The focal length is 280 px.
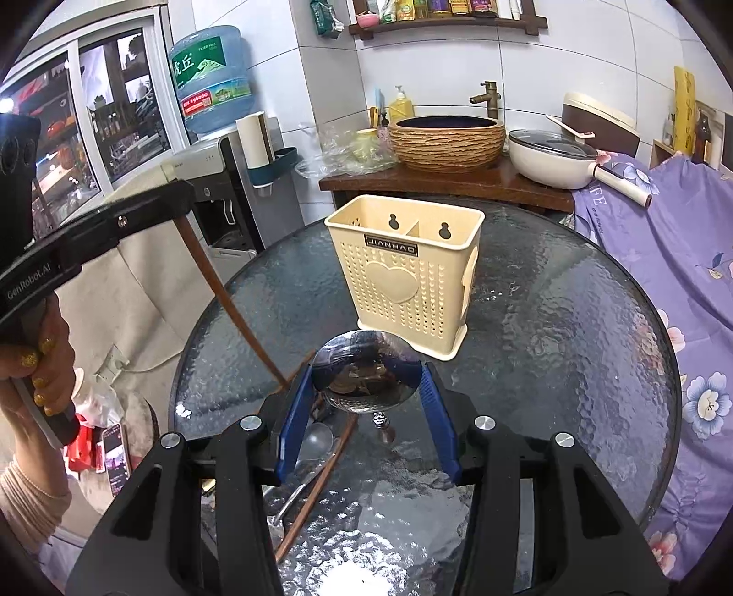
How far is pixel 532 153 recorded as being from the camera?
56.9cm

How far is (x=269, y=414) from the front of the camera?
8.5 cm

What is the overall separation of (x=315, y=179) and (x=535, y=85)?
938 millimetres

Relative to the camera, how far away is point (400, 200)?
0.28 metres

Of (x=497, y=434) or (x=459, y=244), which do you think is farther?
(x=459, y=244)

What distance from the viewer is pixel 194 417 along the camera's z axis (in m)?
0.29

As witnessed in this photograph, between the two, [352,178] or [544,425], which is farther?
[352,178]

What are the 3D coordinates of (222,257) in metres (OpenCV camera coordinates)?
(-0.576, -0.154, 1.032)

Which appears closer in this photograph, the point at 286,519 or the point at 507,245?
the point at 286,519

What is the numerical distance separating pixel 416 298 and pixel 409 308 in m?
0.02

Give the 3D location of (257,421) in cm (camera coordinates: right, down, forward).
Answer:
(-3.3, 3.8, 7.6)

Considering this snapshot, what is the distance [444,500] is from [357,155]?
3.062 ft

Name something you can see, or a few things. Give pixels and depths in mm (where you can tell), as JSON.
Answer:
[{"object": "cream perforated utensil holder", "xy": [408, 275], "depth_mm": 254}, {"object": "water dispenser", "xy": [216, 151]}, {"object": "metal spoon", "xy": [367, 376], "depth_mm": 126}]

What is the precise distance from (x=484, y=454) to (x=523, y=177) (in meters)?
0.85

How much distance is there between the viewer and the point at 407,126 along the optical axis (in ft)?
2.82

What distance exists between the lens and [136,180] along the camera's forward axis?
69.9 centimetres

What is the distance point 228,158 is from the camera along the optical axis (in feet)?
2.32

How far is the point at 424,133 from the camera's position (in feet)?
2.19
